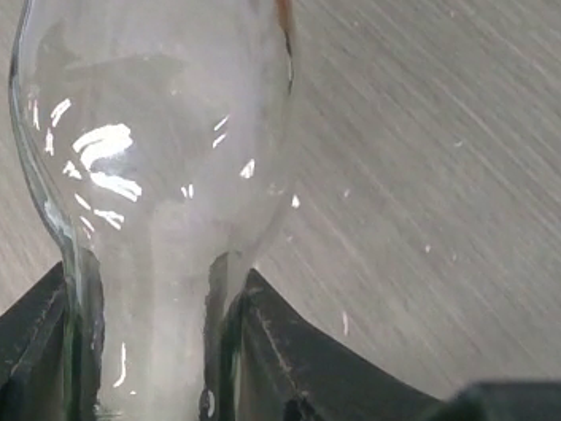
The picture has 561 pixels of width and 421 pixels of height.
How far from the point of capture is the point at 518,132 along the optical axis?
0.33 meters

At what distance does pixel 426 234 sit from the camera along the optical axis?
0.33 meters

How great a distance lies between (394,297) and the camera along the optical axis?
328mm

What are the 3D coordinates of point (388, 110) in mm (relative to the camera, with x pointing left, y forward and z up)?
(-51, 347, 49)

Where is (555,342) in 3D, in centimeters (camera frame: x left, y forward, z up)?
(-11.4, 31.4, -5.6)

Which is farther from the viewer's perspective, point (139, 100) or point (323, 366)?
point (139, 100)

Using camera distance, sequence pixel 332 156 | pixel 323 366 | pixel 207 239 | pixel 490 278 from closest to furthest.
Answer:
pixel 323 366 < pixel 207 239 < pixel 490 278 < pixel 332 156

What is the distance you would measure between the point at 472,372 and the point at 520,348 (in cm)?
2.2

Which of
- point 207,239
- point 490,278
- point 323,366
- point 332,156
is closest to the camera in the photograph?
point 323,366

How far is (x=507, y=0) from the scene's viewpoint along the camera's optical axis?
0.35 meters

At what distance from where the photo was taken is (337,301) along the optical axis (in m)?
0.33

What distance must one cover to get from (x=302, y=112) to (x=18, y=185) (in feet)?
0.54

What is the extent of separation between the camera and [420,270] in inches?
12.94

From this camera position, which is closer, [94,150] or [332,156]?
[94,150]

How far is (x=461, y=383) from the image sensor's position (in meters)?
0.32

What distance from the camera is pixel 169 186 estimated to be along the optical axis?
11.2cm

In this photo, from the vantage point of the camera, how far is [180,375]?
108 millimetres

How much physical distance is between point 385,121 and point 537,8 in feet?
0.29

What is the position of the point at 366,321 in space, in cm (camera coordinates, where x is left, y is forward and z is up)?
(-3.8, 32.8, -5.1)

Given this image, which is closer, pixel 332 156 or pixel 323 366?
pixel 323 366

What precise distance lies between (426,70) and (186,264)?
0.26 metres

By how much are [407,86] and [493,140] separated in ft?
0.15
